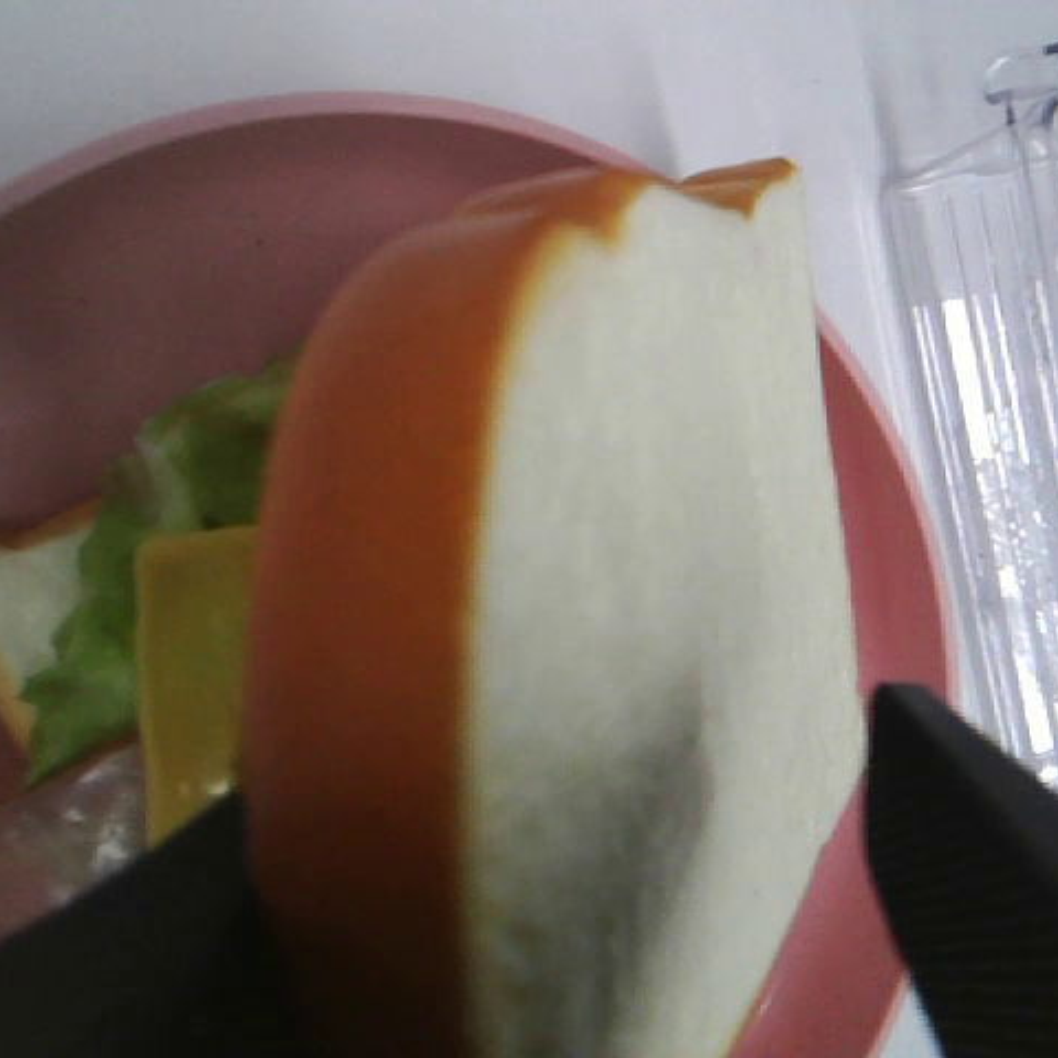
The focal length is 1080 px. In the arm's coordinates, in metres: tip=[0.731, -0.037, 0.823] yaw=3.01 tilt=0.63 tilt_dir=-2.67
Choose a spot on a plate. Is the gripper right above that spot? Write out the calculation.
Plate: pixel (173, 254)
Where the gripper would land: (361, 643)
Gap right in the picture ≈ -0.035 m
Gap up in the picture ≈ 0.064 m
Picture right, in the arm's axes = (cos(yaw), sin(yaw)) = (cos(3.01), sin(3.01)) = (-0.991, 0.131)
Picture up, in the arm's axes = (-sin(yaw), cos(yaw)) = (-0.131, -0.991)
Move = gap right · picture right + gap up · picture up = -0.035 · (-0.991, 0.131) + 0.064 · (-0.131, -0.991) = (0.026, -0.068) m
Goal = tip + move = (0.731, -0.037) + (0.026, -0.068) = (0.757, -0.105) m
Length of the move = √(0.026² + (-0.068)²) = 0.073 m
Lined up (within 0.02 m)? 0.073 ≥ 0.02, so no
